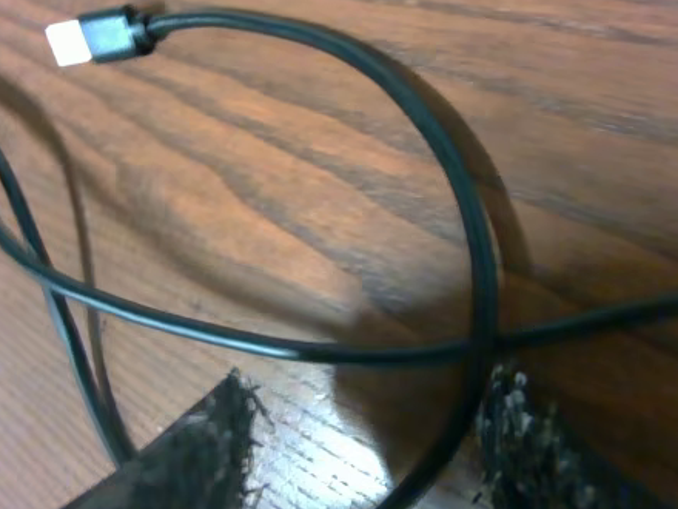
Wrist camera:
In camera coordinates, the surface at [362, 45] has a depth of 11.9 cm.
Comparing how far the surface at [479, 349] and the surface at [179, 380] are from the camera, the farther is the surface at [179, 380].
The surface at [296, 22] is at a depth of 12.8 cm.
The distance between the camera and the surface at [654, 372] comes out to 8.6 cm.
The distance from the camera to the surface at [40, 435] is 16.5 cm.
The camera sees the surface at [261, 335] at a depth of 12.6 cm.
